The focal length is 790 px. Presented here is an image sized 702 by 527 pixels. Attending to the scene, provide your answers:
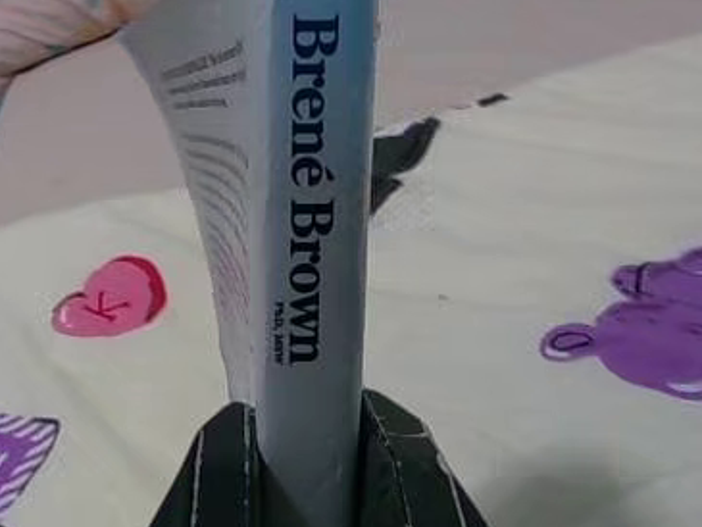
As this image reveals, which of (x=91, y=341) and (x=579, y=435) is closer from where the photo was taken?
(x=579, y=435)

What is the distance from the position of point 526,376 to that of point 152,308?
0.691ft

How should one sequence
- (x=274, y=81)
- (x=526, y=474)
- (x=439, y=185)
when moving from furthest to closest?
(x=439, y=185)
(x=526, y=474)
(x=274, y=81)

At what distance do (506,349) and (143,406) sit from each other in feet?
0.572

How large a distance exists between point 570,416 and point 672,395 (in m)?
0.042

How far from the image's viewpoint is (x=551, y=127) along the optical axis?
551 mm

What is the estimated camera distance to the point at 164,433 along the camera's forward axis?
355 mm

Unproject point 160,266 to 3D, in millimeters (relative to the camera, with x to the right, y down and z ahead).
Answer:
(-117, 2, 479)

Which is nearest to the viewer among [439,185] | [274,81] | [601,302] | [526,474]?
[274,81]

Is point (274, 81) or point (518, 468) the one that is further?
point (518, 468)

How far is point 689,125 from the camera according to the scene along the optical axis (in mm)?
518

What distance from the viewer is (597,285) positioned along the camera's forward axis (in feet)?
1.323

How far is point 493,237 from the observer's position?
17.92 inches

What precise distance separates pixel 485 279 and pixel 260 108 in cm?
35.1

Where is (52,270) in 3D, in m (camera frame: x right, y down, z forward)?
(-0.190, 0.004, 0.490)

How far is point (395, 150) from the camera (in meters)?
0.567

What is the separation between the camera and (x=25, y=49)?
4.609ft

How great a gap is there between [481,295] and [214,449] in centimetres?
33.5

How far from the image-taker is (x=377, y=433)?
9.0 centimetres

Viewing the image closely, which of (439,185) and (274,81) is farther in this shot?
(439,185)

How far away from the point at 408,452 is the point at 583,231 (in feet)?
1.232

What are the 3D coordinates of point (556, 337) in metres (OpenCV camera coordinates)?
(0.093, 0.035, 0.373)

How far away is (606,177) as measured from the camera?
48.4 centimetres
